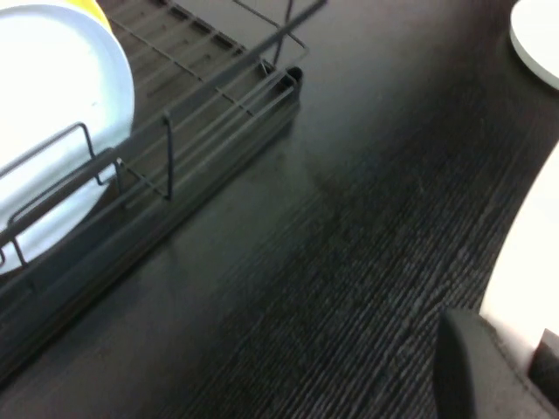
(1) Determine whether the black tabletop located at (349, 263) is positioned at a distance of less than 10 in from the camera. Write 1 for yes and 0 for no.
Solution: 0
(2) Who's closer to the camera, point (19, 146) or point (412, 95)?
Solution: It looks like point (19, 146) is nearer.
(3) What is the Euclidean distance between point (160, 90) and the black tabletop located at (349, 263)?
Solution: Close to 10.6 in.
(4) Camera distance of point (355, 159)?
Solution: 21.3 in or so.
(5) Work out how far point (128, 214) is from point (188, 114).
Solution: 5.4 in or so.
